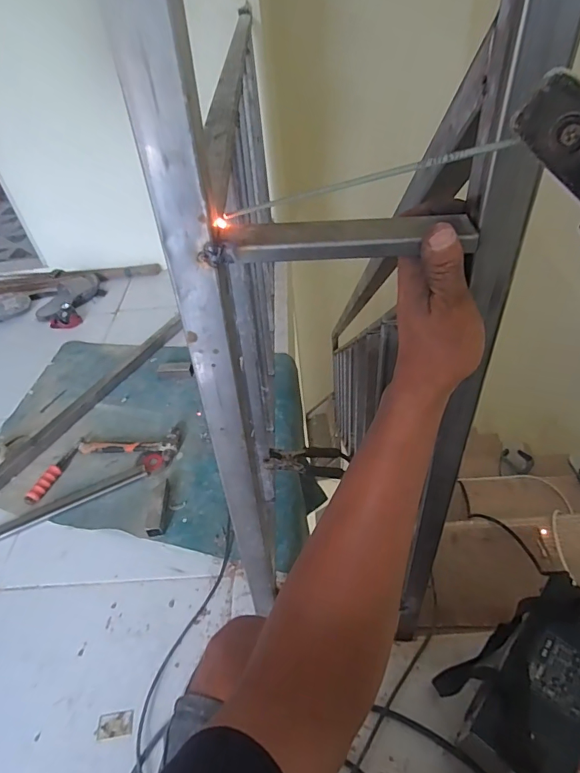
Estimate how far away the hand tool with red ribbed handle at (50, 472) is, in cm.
113.5
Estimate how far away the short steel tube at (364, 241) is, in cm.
30.6
